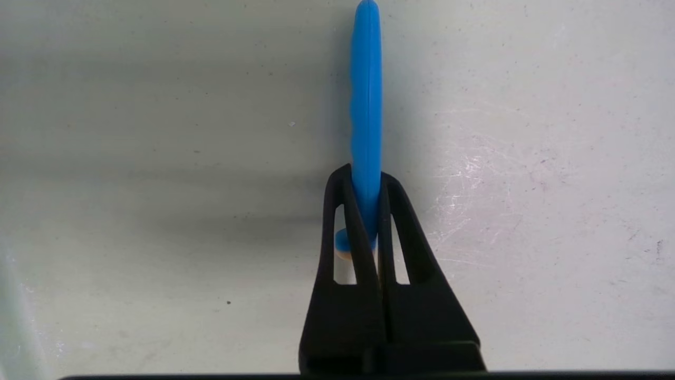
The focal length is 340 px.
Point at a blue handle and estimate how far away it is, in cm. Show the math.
Pixel: (366, 45)
Opposite edges: (352, 123), (382, 123)
Apparent span = 382 - 352 = 30 px
Real span ≈ 1.0 cm
Distance = focal length · real span / apparent span = 340 · 1.0 / 30 = 11.3 cm
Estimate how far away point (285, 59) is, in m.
0.110
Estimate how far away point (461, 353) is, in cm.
7.7
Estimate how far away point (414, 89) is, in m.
0.115
